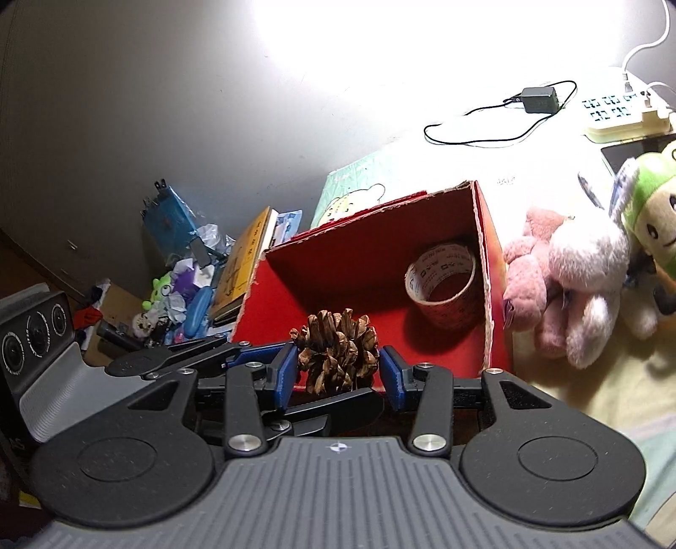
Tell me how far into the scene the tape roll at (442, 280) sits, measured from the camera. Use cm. 38.1 centimetres
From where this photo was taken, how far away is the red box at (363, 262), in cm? 39.6 centimetres
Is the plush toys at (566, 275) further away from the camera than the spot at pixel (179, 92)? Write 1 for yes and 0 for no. 0
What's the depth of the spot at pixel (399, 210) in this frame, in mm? 317 millimetres
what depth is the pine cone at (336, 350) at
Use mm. 137 millimetres
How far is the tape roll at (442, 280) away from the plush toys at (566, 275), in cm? 19.3 centimetres
